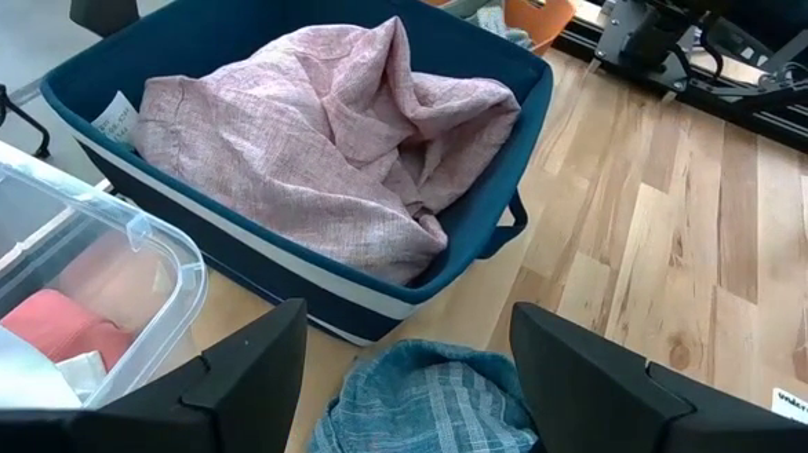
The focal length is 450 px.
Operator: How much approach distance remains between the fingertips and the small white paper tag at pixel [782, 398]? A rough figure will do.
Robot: Approximately 22cm
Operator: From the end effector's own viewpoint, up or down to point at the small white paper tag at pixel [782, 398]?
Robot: Down
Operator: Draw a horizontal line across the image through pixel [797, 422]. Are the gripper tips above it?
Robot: Yes
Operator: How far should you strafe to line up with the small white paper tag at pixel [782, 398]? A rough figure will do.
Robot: 34cm to the right
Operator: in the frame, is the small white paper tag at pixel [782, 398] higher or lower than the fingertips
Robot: Lower
